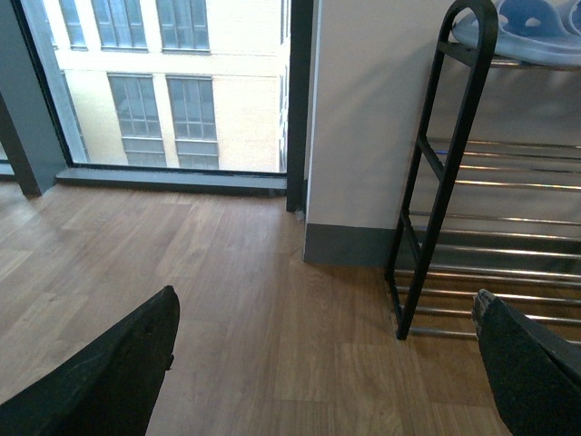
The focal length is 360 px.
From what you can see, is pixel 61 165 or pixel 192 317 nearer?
pixel 192 317

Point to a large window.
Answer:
[173, 82]

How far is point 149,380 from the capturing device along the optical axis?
0.272ft

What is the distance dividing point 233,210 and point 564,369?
1051mm

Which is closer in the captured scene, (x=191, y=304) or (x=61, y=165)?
(x=191, y=304)

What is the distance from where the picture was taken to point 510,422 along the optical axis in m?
0.083

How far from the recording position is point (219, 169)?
1260mm

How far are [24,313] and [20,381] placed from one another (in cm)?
17.4

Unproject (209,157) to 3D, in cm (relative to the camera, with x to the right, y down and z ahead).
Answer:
(-27.7, -22.4, 124.5)

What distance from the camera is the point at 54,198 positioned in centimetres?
114.6

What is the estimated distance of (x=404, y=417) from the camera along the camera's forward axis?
1.879 ft

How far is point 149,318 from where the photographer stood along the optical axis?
0.083m

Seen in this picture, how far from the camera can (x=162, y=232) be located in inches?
39.15

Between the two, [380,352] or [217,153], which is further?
[217,153]

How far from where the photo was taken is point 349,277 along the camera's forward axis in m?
0.845

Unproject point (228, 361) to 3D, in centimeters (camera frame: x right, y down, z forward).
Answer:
(-11.2, 25.2, 65.9)

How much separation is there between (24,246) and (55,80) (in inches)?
21.22

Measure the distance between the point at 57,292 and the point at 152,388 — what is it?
2.868 feet
